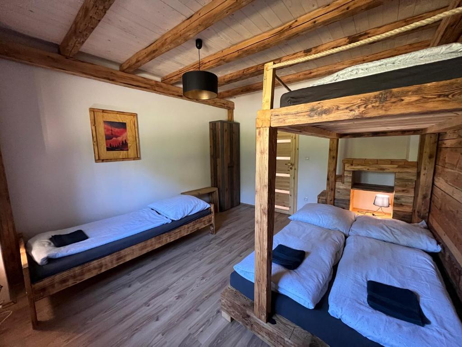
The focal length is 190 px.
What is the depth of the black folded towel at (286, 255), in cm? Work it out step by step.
Edge pixels: (272, 252), (303, 261)
True span: about 29.2 cm
Span in pixels = sqrt((303 - 272)^2 + (261 - 252)^2) = 32 px
Distance from the camera = focal length * true span / span in pixels = 190 * 29.2 / 32 = 173.4 cm
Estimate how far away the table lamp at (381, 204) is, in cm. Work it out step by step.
Edge pixels: (380, 193), (380, 216)
True span: about 33.4 cm
Span in pixels = 216 - 193 = 23 px
Distance from the camera = focal length * true span / span in pixels = 190 * 33.4 / 23 = 275.9 cm
